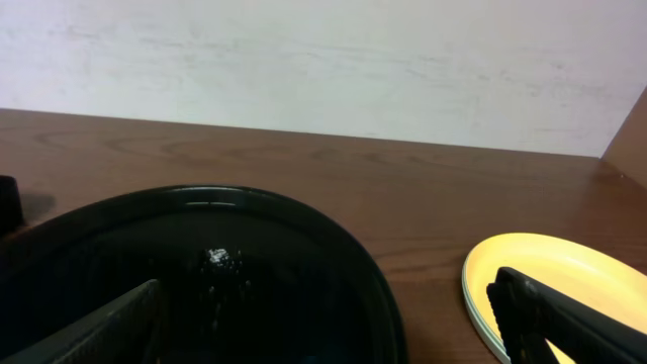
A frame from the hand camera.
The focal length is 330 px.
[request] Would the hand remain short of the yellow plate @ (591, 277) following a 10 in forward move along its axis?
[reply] no
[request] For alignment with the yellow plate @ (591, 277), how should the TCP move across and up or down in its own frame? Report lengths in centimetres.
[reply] right by 27.9 cm, then down by 15.9 cm
